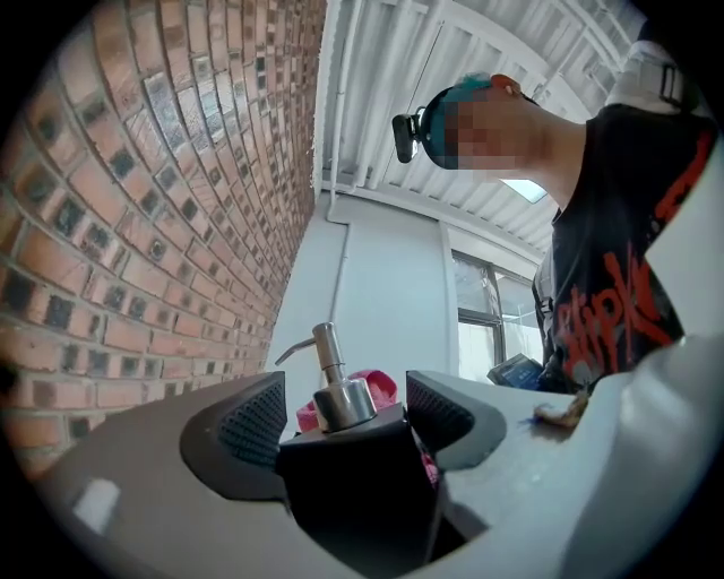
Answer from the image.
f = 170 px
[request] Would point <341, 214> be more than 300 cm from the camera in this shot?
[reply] No
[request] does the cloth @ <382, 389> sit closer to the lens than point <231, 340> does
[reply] Yes
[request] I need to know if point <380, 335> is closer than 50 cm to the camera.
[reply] No
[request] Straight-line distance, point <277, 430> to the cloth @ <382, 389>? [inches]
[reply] 3.7 in
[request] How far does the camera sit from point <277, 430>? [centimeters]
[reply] 8.6 cm
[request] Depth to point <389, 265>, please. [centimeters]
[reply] 145.3 cm
